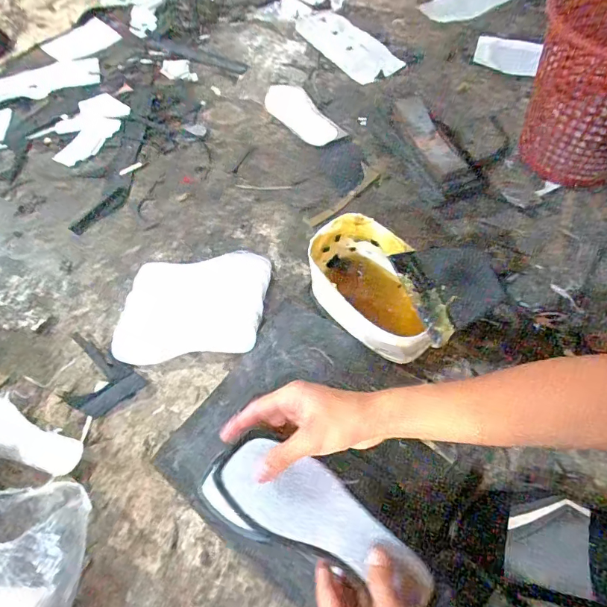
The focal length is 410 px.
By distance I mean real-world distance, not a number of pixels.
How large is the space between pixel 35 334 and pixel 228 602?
479mm

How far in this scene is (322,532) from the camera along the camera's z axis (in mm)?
380

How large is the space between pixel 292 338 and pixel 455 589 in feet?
1.172

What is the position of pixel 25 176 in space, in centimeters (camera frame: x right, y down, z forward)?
(-55.3, -25.3, 82.2)

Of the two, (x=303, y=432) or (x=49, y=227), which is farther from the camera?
(x=49, y=227)

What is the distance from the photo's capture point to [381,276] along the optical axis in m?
0.660

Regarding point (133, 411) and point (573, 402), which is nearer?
point (573, 402)

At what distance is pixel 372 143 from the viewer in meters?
0.804

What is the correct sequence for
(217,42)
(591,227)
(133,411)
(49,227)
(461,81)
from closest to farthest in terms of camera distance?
(133,411), (591,227), (49,227), (461,81), (217,42)

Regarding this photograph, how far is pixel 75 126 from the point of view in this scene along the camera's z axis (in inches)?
34.63

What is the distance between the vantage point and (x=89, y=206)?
0.785 meters

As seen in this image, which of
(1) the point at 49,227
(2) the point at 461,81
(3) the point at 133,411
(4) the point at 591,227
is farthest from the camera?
(2) the point at 461,81

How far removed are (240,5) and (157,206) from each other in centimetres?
69.6

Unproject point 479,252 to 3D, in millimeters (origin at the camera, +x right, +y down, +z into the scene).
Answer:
(284, -82, 665)

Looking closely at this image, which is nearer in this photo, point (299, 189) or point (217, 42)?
point (299, 189)

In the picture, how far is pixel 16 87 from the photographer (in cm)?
94.1

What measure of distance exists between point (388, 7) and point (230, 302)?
926 millimetres

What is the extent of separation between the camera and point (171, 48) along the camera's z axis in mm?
1022

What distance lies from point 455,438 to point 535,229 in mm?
461

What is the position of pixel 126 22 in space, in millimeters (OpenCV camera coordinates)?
(-460, -730, 1073)

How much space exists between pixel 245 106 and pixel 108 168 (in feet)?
1.032

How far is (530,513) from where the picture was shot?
1.490ft

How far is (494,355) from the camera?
0.590 m
